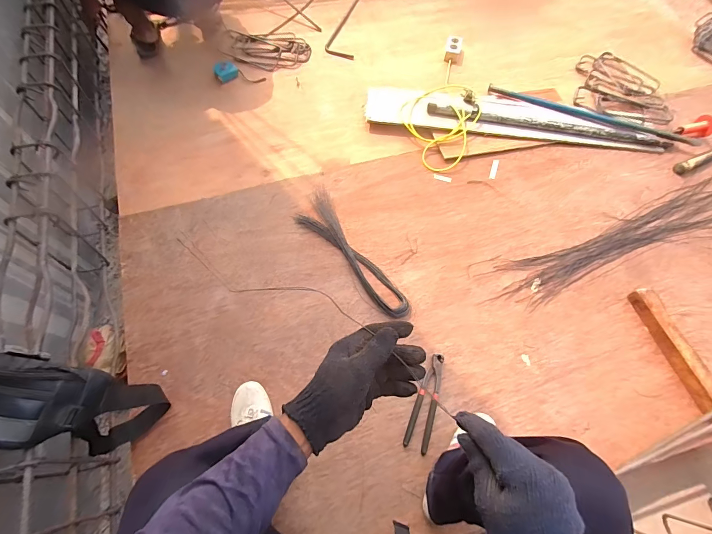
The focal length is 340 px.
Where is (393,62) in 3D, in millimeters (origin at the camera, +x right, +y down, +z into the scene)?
(157, -865, 1462)

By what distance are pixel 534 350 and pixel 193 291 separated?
92.0 cm

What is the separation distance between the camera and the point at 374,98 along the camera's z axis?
4.252 feet

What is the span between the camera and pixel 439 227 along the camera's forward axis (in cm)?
105.5

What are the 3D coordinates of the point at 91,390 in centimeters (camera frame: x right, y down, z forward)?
(-45.3, 21.1, 58.1)

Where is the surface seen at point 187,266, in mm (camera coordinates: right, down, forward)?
(-479, -2, 970)

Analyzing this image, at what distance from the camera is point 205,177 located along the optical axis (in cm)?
111.6

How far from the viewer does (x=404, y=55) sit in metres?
1.484

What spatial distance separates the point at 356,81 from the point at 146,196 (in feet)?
2.964

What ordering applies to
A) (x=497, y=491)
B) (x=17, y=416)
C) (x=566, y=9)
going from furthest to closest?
(x=566, y=9) > (x=17, y=416) > (x=497, y=491)

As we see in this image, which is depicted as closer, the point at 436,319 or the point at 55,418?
the point at 55,418

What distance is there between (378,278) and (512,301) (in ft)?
1.220

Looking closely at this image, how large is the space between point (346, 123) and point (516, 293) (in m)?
0.831

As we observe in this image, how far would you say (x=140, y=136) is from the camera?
1.195 meters

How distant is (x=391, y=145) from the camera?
48.15 inches

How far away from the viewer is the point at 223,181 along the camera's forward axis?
3.620 ft

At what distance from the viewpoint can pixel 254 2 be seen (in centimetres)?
160.2

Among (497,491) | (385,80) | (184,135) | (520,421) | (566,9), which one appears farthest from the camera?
(566,9)

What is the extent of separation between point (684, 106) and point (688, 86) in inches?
6.67

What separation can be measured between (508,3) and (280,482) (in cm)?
225.9

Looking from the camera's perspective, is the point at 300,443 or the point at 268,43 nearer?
the point at 300,443

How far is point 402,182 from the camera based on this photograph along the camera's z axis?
113.4cm

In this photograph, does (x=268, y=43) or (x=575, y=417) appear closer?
(x=575, y=417)
